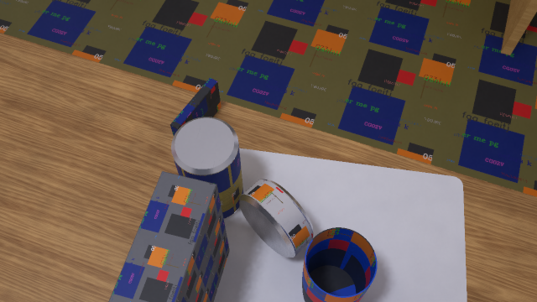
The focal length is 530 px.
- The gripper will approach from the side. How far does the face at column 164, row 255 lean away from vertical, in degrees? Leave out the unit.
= 90
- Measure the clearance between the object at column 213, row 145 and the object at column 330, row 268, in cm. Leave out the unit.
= 10
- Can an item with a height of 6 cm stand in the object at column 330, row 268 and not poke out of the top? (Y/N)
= Y
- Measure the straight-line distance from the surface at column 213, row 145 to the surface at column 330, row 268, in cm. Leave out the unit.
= 19
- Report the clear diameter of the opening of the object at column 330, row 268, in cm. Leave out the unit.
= 6
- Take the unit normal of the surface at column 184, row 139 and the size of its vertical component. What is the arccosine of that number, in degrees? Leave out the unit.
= 0
